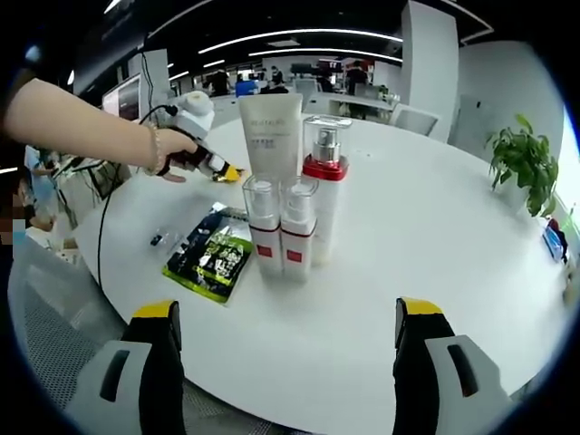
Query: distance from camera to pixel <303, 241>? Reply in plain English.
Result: 16.8 cm from the camera.
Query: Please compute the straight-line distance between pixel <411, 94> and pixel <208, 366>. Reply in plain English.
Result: About 293.4 cm apart.
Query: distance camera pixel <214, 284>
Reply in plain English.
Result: Pixel <214, 284> sits about 21.2 cm away.
